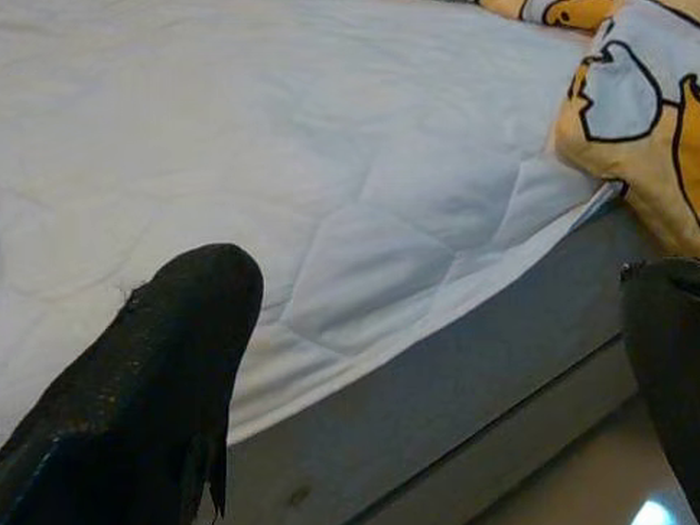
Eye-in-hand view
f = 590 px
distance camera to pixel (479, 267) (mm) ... 473
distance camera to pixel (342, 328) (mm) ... 427
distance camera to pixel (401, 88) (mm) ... 564
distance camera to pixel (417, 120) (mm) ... 527
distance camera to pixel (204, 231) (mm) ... 448
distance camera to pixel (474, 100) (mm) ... 542
